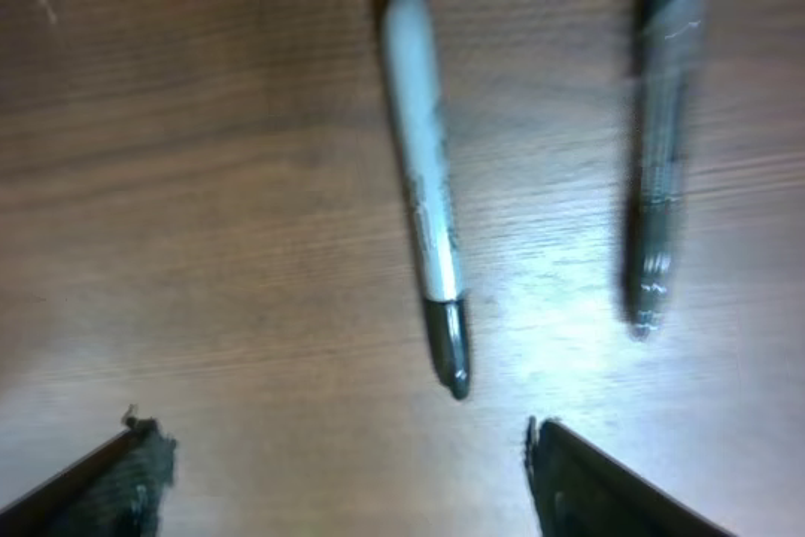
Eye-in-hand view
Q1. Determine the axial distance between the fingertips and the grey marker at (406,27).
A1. 6.3cm.

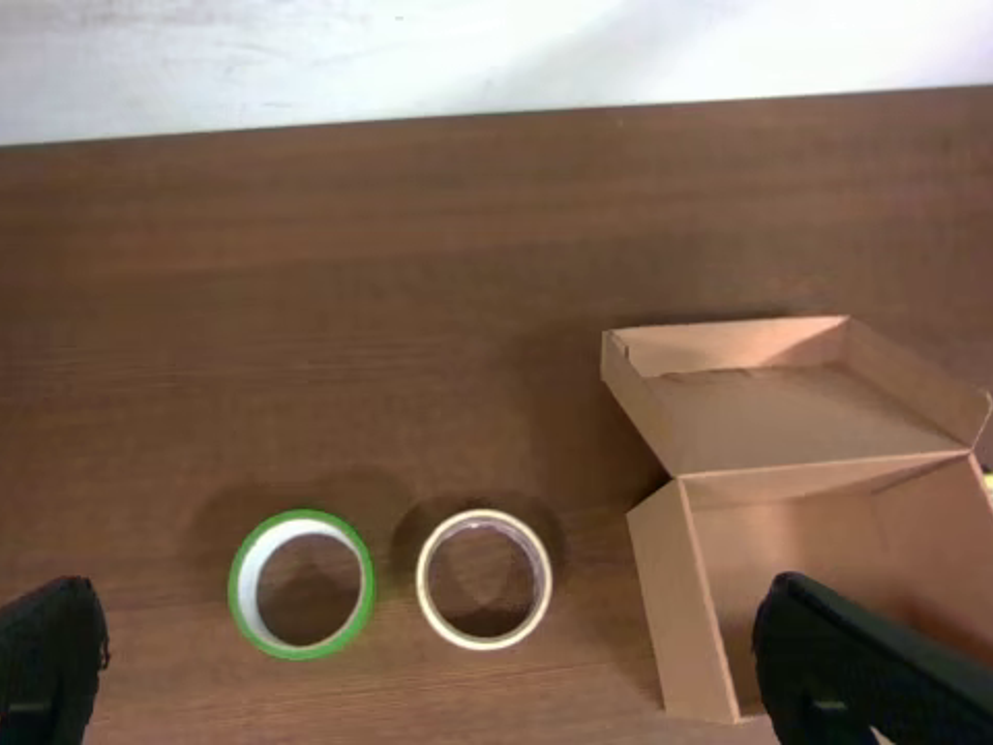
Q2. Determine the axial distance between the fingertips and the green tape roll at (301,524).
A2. 28.2cm.

